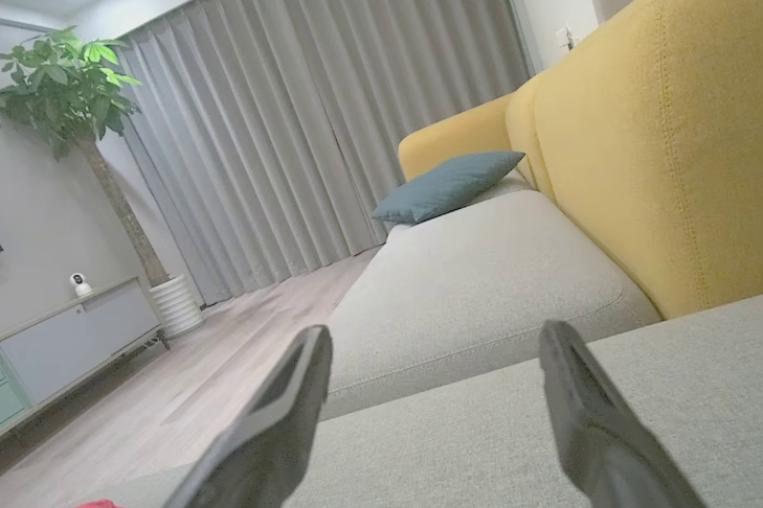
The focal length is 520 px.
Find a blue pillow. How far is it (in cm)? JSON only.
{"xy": [440, 192], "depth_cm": 175.4}
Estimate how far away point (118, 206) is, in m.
3.362
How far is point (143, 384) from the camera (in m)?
2.597
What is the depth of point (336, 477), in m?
0.403
